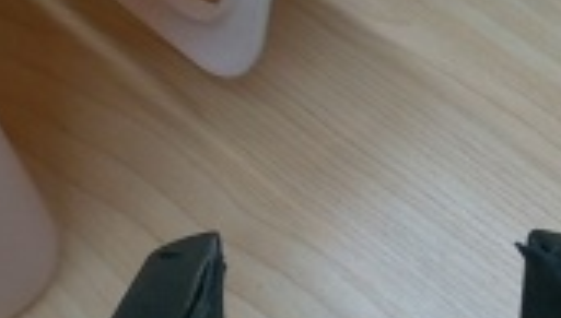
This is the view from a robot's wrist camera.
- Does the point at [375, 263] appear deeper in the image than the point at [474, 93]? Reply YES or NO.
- NO.
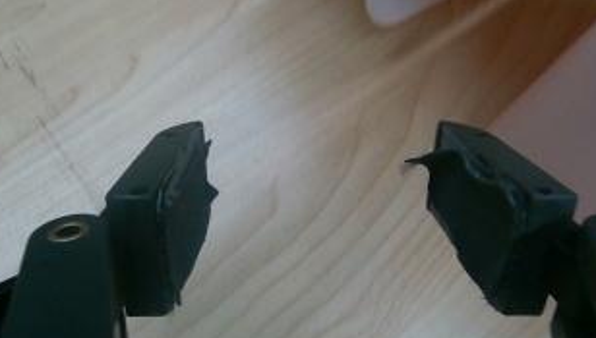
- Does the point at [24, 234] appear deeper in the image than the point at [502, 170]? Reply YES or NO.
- YES.
